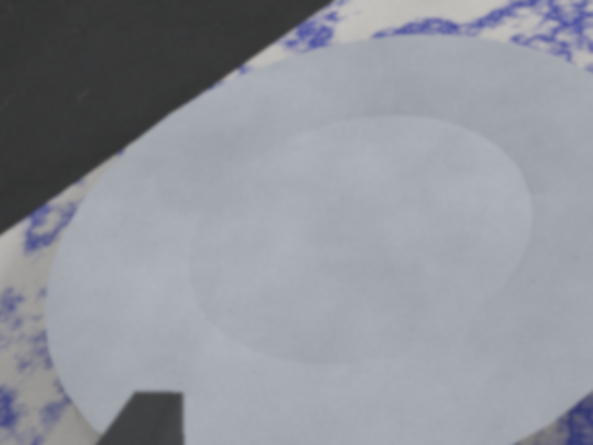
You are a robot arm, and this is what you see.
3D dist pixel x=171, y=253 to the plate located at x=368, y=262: 73 millimeters
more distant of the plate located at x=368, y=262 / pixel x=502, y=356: the plate located at x=368, y=262
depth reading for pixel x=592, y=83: 280 millimeters
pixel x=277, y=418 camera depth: 216 millimeters
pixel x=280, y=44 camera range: 390 millimeters
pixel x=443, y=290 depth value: 241 millimeters
